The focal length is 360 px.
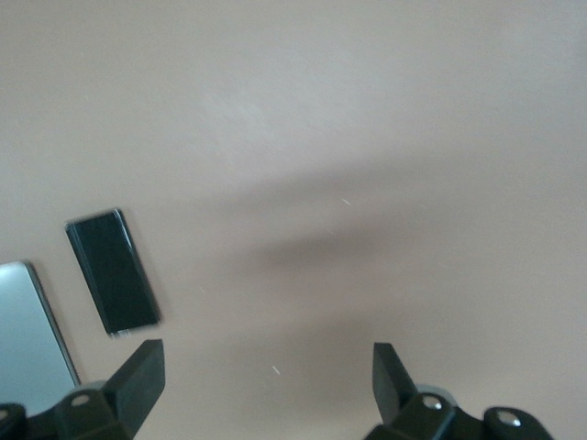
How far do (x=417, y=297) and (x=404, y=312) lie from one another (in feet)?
0.086

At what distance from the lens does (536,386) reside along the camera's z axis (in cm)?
48.3

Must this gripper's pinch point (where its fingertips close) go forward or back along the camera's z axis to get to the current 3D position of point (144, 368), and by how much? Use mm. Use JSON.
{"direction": "back", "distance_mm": 34}

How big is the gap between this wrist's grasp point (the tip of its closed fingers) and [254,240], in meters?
0.286

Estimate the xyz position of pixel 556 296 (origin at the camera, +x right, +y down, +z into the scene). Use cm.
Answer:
(33.9, 9.8, 45.7)

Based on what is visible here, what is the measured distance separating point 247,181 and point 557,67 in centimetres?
38.0

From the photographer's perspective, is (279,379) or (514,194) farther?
(279,379)

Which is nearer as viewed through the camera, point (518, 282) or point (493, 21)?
point (493, 21)

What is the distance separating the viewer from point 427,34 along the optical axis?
1.299ft

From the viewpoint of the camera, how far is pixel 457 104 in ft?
1.347

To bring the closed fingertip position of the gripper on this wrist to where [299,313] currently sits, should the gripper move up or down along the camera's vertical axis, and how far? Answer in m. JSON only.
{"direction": "down", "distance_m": 0.061}

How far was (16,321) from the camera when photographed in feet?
1.509

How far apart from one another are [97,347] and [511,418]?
0.516m

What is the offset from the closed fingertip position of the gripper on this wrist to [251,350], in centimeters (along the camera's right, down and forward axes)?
(-4.8, 11.4, 31.1)

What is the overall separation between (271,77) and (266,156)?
90 millimetres

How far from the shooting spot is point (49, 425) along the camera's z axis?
10.0 centimetres

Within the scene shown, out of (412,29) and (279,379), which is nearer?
(412,29)

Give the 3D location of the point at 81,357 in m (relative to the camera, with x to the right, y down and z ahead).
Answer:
(-0.293, 0.185, 0.480)

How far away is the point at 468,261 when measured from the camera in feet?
1.472

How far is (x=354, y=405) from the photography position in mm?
491

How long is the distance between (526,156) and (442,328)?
24.0cm

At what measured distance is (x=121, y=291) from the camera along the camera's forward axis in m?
0.454

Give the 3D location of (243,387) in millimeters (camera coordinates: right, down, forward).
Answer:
(-72, 228, 486)

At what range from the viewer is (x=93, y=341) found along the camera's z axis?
1.556ft

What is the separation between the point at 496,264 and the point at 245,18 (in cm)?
42.4
